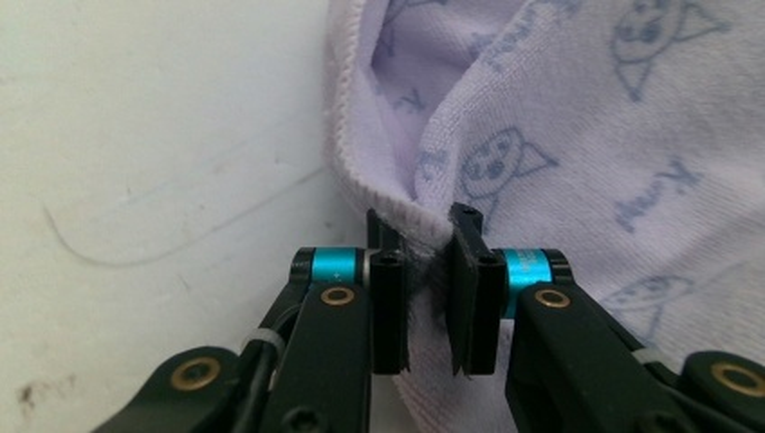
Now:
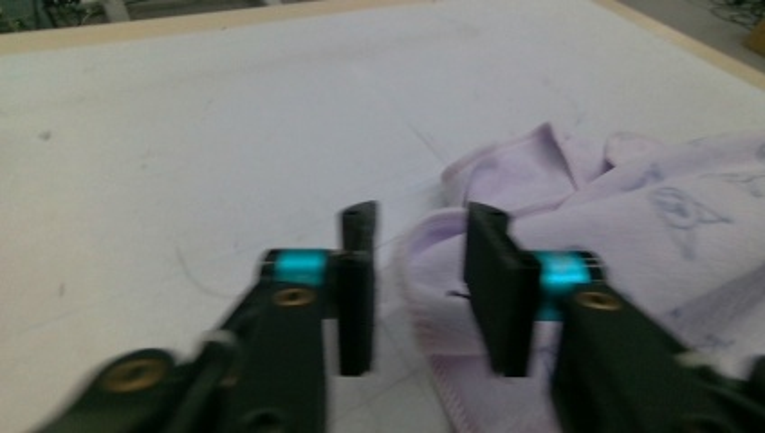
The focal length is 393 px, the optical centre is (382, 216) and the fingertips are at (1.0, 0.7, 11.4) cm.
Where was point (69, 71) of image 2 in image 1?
out of view
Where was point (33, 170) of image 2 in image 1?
out of view
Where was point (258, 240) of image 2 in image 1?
[158, 183]
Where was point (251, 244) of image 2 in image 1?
[149, 189]
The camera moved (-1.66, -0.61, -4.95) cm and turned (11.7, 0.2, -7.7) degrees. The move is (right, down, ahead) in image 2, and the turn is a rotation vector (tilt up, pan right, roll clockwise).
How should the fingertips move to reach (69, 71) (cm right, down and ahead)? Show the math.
In image 1: out of view, so can't triangulate
Depth: about 24.1 cm
Right of the camera: about -19.4 cm
Down from the camera: about -9.0 cm
From the fingertips = (right, down, depth) - fingertips = (-19.4, -9.0, 24.1) - (1.0, 0.7, 11.4) = (-20.4, -9.7, 12.7) cm
Between the fingers? no
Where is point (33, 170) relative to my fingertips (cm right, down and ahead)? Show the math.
In image 1: out of view, so can't triangulate
Depth: about 18.7 cm
Right of the camera: about -16.8 cm
Down from the camera: about -2.2 cm
From the fingertips = (right, down, depth) - fingertips = (-16.8, -2.2, 18.7) - (1.0, 0.7, 11.4) = (-17.8, -2.9, 7.3) cm
Between the fingers? no
